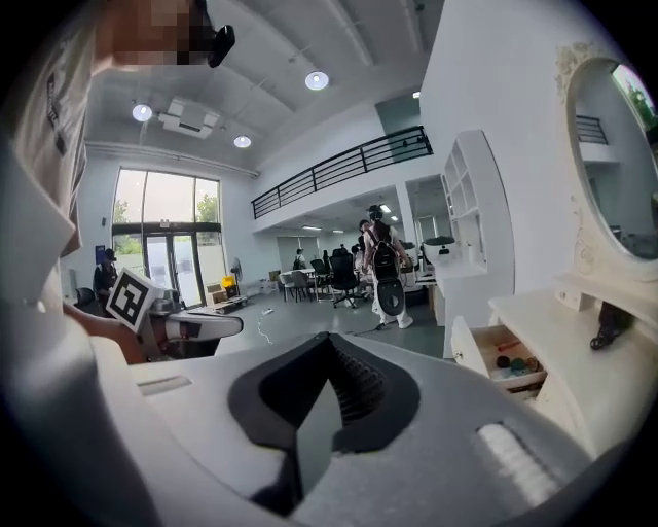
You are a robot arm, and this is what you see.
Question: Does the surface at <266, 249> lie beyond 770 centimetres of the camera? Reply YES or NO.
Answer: NO

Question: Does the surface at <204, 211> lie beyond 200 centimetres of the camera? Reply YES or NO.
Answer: YES

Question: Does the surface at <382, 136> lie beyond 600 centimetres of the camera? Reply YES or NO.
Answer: NO

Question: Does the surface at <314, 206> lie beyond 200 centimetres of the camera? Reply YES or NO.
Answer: YES

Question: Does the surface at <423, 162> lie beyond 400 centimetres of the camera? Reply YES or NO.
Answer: NO

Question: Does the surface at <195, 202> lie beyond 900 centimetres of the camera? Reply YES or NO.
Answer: NO

